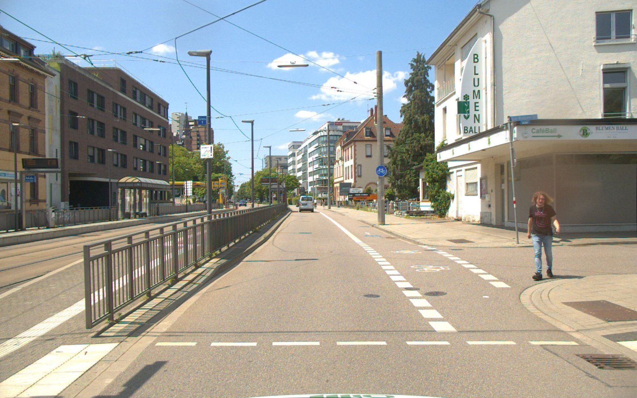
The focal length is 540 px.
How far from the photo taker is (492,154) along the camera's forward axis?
77.8 ft

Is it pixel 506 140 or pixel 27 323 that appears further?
pixel 506 140

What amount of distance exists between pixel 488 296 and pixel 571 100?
767 inches

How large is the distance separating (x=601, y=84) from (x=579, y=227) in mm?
12151

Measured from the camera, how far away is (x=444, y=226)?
85.0 feet

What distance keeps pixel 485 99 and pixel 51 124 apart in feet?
133

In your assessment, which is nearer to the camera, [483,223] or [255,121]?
[255,121]

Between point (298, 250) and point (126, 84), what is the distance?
61935mm

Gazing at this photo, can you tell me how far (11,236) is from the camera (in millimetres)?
20182

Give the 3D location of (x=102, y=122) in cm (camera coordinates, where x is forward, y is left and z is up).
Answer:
(6128, 2534, 796)

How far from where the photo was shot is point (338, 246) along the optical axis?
55.2 ft

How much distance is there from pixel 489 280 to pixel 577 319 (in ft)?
9.30

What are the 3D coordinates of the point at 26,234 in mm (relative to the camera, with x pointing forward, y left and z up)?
(21586, 11986, -1504)

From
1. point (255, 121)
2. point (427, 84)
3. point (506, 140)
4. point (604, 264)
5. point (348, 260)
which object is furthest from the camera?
point (427, 84)

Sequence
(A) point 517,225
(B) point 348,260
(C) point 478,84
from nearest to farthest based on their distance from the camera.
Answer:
(B) point 348,260 → (A) point 517,225 → (C) point 478,84

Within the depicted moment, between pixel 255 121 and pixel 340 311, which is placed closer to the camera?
pixel 340 311

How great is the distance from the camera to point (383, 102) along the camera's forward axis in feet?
97.8

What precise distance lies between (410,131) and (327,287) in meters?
48.1

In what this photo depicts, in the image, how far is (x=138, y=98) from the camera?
7524 centimetres

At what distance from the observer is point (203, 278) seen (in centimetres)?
967

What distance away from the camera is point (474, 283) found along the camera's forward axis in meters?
9.36

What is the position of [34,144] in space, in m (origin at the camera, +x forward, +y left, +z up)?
(46.63, 25.23, 4.23)

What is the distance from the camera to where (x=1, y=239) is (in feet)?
64.0
